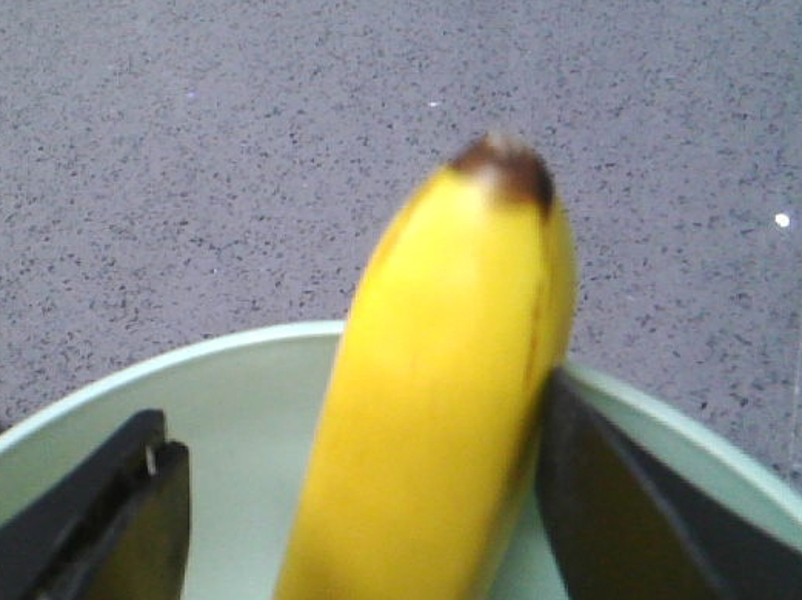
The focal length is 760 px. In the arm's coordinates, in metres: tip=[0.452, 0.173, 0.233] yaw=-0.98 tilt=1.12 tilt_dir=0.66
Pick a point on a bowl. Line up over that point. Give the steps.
Bowl: at (240, 396)
Going straight down, the gripper lands at: (365, 467)
Error right in the picture ≈ -0.029 m
Error up in the picture ≈ 0.030 m
Picture right, in the arm's axes = (cos(yaw), sin(yaw)) = (cos(-0.98), sin(-0.98)) = (0.557, -0.830)
Picture up, in the arm's axes = (-sin(yaw), cos(yaw)) = (0.830, 0.557)
Move = error right × picture right + error up × picture up = -0.029 × (0.557, -0.830) + 0.030 × (0.830, 0.557) = (0.009, 0.041) m
Target = tip + move = (0.452, 0.173) + (0.009, 0.041) = (0.461, 0.214) m
Length of the move = √(0.009² + 0.041²) = 0.042 m
Lined up to begin with (within 0.02 m)? 0.042 ≥ 0.02, so no
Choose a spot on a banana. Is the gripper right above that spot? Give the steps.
Banana: at (456, 337)
Going straight down, the gripper lands at: (365, 467)
Error right in the picture ≈ 0.016 m
Error up in the picture ≈ 0.012 m
Picture right, in the arm's axes = (cos(yaw), sin(yaw)) = (cos(-0.98), sin(-0.98)) = (0.557, -0.830)
Picture up, in the arm's axes = (-sin(yaw), cos(yaw)) = (0.830, 0.557)
Move = error right × picture right + error up × picture up = 0.016 × (0.557, -0.830) + 0.012 × (0.830, 0.557) = (0.019, -0.007) m
Target = tip + move = (0.452, 0.173) + (0.019, -0.007) = (0.471, 0.166) m
Length of the move = √(0.019² + (-0.007)²) = 0.02025 m
Lined up (within 0.02 m)? 0.02025 ≥ 0.02, so no
